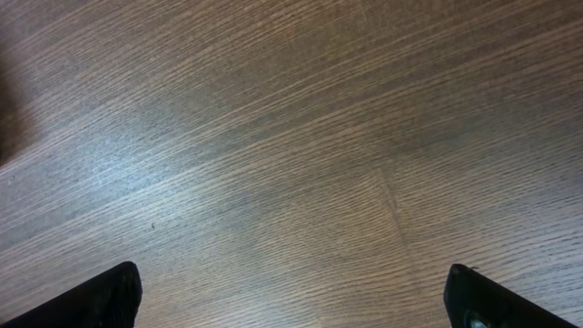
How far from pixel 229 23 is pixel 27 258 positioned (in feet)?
0.826

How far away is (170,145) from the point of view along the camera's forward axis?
225 mm

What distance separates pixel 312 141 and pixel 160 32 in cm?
12.6

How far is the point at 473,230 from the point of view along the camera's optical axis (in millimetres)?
204

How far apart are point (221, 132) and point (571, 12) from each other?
8.67 inches

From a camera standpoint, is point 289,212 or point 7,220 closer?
point 289,212

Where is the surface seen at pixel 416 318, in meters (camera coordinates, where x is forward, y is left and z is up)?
(0.220, -0.088, -0.108)

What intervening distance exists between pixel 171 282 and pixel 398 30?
0.788 feet

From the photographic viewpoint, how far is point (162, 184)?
0.232 meters

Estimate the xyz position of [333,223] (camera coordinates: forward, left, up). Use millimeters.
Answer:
(217, -29, -40)

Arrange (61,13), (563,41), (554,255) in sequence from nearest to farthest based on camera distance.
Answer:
(563,41) < (554,255) < (61,13)

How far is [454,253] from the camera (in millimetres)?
209

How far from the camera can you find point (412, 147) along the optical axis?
20.1cm

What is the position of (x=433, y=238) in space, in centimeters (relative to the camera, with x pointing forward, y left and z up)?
(20.9, -9.4, -4.9)

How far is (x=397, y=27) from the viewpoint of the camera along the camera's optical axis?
0.191 meters

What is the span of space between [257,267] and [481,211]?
15.7cm

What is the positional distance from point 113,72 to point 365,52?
0.174m

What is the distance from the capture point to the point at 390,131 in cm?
20.1

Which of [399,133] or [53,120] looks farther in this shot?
[53,120]

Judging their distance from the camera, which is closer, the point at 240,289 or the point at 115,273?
the point at 115,273

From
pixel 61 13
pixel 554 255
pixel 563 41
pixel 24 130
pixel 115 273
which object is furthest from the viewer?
pixel 24 130

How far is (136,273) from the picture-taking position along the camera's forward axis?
0.308 feet

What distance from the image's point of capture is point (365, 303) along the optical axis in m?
0.224
